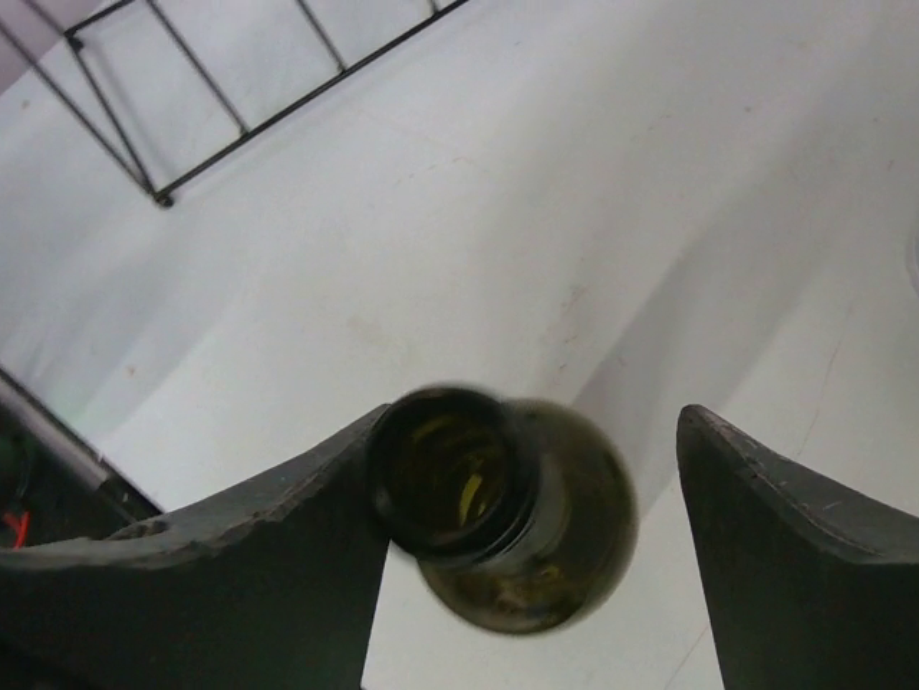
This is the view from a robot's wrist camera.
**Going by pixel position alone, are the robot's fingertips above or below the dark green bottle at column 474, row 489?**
The robot's fingertips appear above the dark green bottle at column 474, row 489 in the image.

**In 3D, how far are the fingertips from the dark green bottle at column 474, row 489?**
About 0.048 metres straight-line.

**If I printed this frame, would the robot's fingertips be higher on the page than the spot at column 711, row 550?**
Yes.

